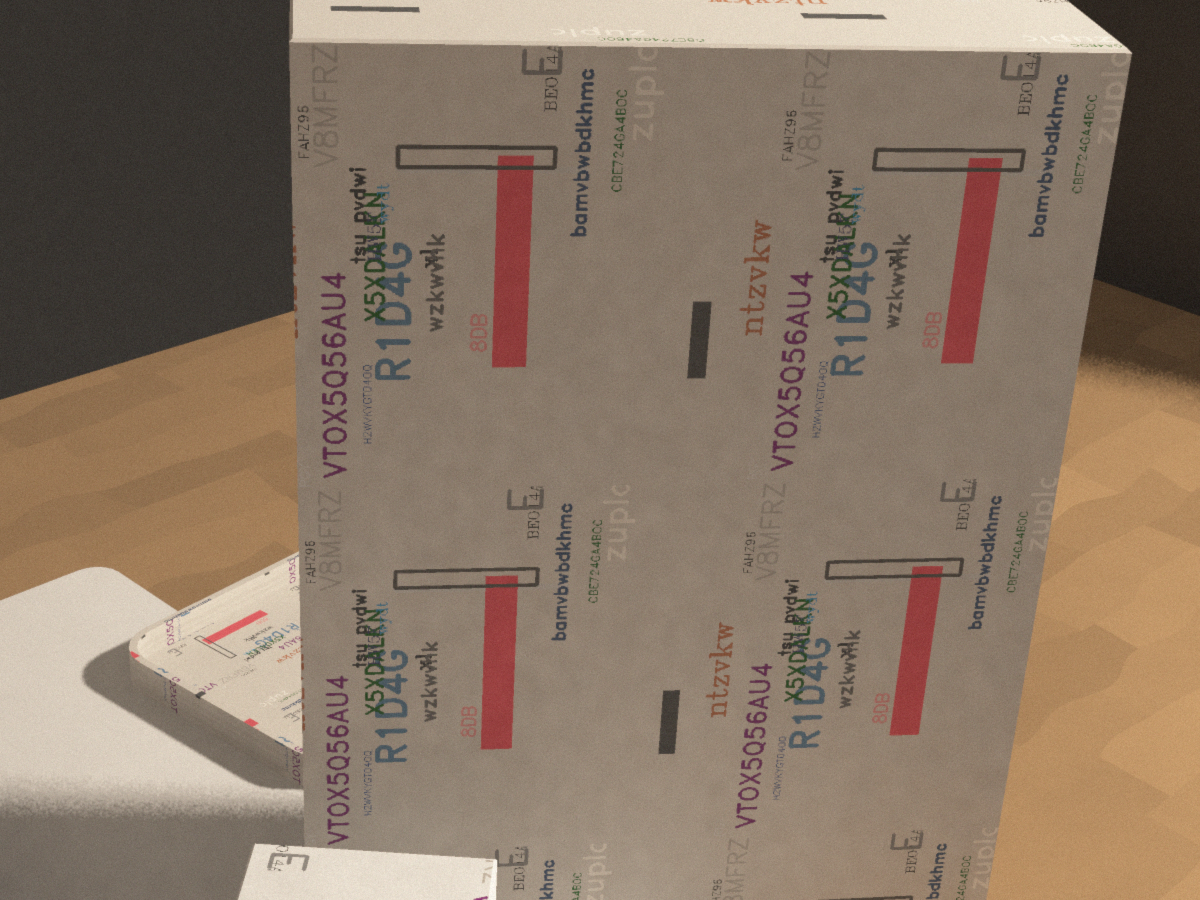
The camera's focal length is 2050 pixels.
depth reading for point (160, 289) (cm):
271
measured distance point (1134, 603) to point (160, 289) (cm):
208
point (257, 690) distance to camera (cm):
71
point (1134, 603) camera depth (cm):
80
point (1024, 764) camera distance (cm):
70
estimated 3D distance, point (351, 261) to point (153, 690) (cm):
26
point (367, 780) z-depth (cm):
56
